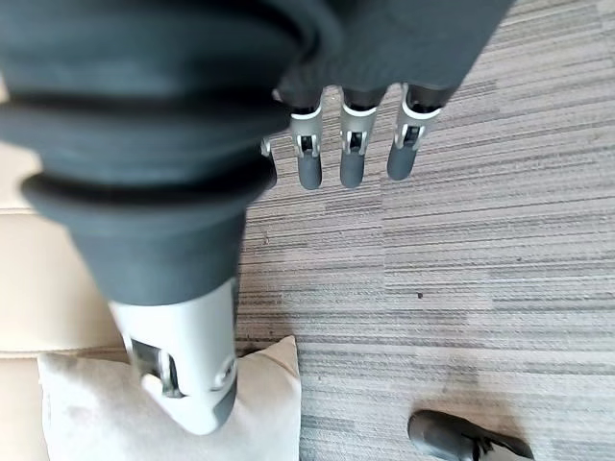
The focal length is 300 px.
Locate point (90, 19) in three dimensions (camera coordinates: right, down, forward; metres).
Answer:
(-0.025, -0.028, 0.038)

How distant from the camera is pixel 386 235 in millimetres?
623

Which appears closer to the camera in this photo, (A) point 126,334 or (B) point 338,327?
(A) point 126,334

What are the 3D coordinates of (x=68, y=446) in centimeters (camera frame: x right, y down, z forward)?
(-25.1, 22.4, 33.7)

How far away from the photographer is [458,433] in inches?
19.74

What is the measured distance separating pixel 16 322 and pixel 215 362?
457mm

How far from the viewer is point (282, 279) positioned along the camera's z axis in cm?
68.3

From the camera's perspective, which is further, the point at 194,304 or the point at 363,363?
the point at 363,363

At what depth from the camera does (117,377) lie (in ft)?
1.215

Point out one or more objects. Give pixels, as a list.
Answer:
- white cushion (116, 422)

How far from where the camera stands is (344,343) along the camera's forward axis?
2.000ft

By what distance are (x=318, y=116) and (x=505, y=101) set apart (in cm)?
65.6

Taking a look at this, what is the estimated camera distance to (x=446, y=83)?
0.275 feet

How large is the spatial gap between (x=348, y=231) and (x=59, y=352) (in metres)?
0.523

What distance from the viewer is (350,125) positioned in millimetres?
147

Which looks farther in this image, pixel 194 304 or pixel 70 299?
pixel 70 299

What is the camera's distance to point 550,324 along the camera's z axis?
1.651 feet

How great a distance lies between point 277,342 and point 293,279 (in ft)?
0.460
